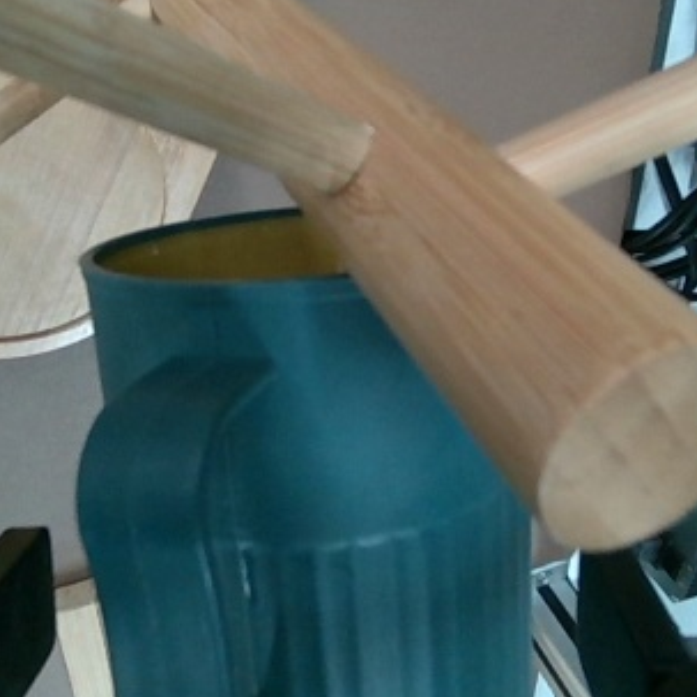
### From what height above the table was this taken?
336 millimetres.

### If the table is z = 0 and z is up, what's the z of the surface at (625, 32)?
0 millimetres.

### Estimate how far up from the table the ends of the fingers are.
233 millimetres.

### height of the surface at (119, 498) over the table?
248 millimetres.

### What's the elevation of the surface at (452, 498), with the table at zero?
252 millimetres.

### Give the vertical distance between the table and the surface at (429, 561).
255 millimetres.

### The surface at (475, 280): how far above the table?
272 millimetres.

